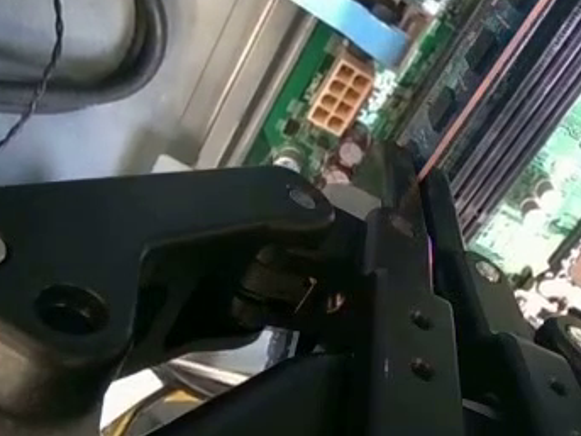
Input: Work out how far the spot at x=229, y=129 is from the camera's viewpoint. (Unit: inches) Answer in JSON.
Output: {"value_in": 7.8}
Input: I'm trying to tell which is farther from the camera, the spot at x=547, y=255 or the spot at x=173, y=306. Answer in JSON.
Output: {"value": "spot at x=547, y=255"}
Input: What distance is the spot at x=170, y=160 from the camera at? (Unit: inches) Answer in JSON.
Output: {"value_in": 7.9}
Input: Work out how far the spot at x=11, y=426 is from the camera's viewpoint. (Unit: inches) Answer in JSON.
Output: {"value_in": 2.8}
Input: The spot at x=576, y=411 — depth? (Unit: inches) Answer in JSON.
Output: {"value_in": 3.3}
